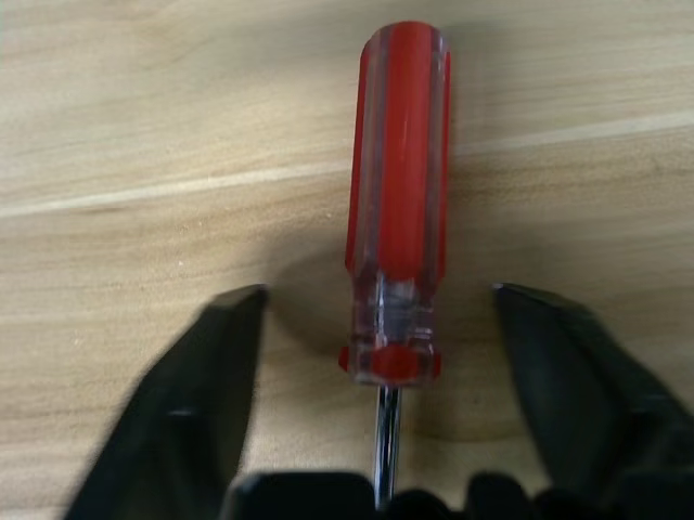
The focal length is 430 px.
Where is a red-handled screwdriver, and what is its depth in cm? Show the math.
Location: (395, 194)
Edges: (345, 260), (445, 265)
Apparent span = sqrt((445 - 345)^2 + (265 - 260)^2) = 100 px
True span: about 2.3 cm
Distance = focal length * true span / apparent span = 430 * 2.3 / 100 = 9.9 cm
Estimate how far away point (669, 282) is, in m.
0.107
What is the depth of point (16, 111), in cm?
14.2
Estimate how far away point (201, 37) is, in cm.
13.8
